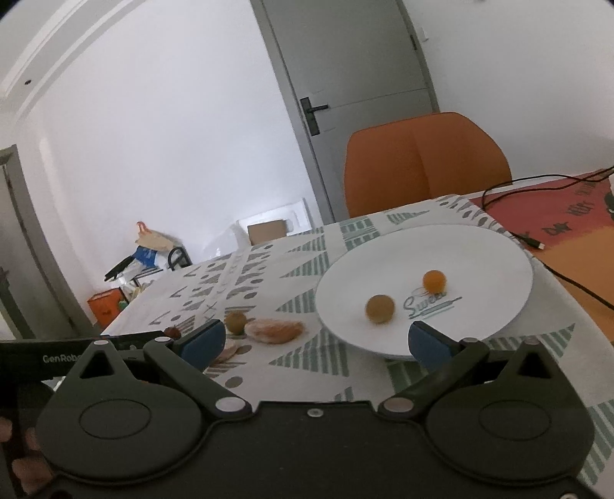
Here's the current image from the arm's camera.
> Would you say the brownish fruit seen at (380, 305) is wider than 1.2 cm?
yes
> If the camera stays put, does the small orange seen at (433, 281) need to go right or left to end up horizontally centred?
left
> So in this shot, is the brownish fruit seen at (380, 305) right or left of the white plate seen at (489, 272)?
left
